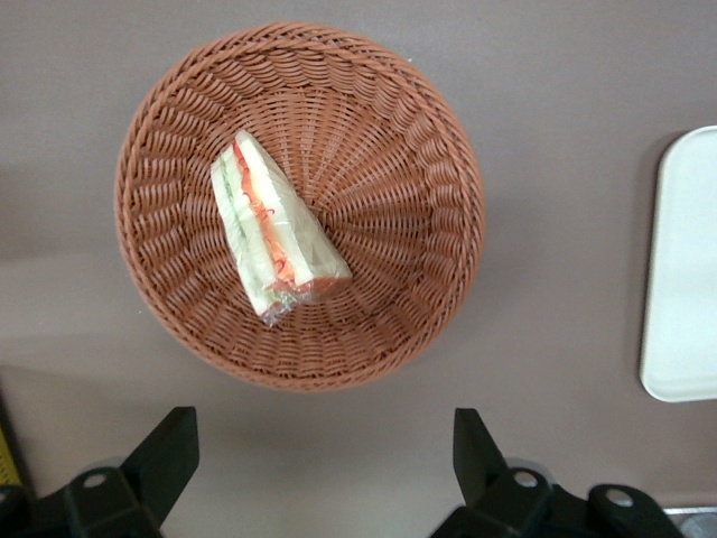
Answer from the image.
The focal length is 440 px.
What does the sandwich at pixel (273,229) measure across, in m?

0.063 metres

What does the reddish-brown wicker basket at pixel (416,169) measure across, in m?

0.287 metres

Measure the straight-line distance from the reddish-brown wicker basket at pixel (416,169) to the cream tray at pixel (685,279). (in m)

Close to 0.276 metres.

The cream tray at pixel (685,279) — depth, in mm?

Approximately 405 millimetres.

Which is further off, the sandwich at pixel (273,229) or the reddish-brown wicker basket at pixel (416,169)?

The reddish-brown wicker basket is further.

